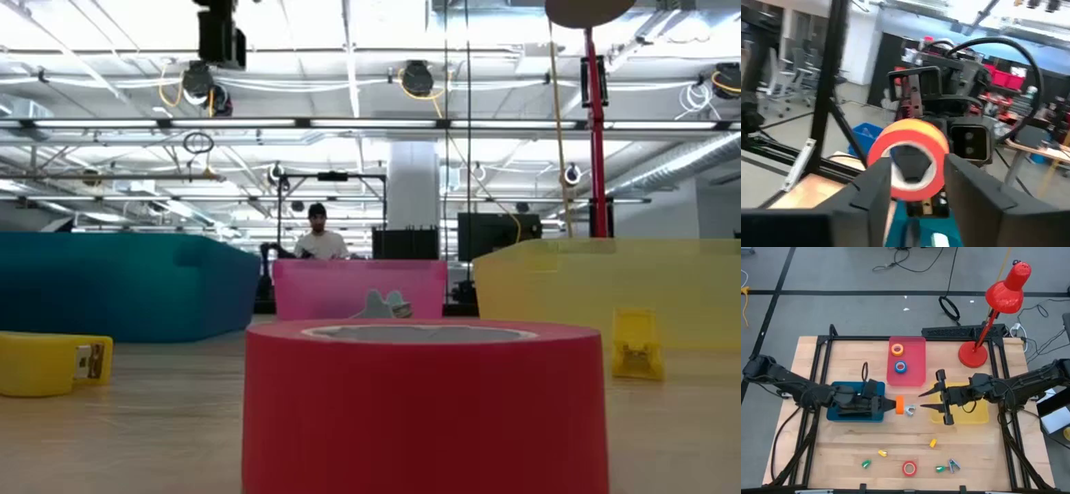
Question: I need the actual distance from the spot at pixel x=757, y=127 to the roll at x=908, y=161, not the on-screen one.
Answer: 2.3 ft

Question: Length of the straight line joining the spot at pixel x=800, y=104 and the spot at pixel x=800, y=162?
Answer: 12.9 ft

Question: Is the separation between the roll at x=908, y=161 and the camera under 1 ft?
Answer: yes

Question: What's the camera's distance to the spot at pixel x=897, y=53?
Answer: 15.5 ft

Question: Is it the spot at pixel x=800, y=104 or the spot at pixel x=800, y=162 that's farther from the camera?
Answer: the spot at pixel x=800, y=104

